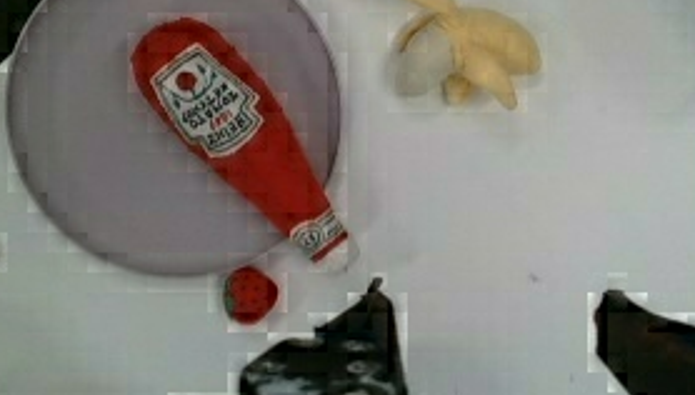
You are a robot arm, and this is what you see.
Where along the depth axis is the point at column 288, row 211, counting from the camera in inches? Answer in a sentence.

Along the camera's viewing axis, the point at column 288, row 211 is 20.8in out.

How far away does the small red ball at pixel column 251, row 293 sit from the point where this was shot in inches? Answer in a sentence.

In camera coordinates, the small red ball at pixel column 251, row 293 has a depth of 22.1in.

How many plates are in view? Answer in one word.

One

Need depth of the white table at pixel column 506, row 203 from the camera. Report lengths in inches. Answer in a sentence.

The depth of the white table at pixel column 506, row 203 is 22.4in.

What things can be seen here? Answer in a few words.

Plate, toy ketchup bottle, toy strawberry, toy banana, gripper fingers

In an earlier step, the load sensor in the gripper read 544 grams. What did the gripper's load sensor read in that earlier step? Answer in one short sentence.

The load sensor read 544 grams.

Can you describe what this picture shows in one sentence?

A red plush ketchup bottle lies partly on a round greyish plate on a white surface, with a small strawberry-like toy and a yellow peeled-banana-like toy nearby and black gripper fingers at the bottom.

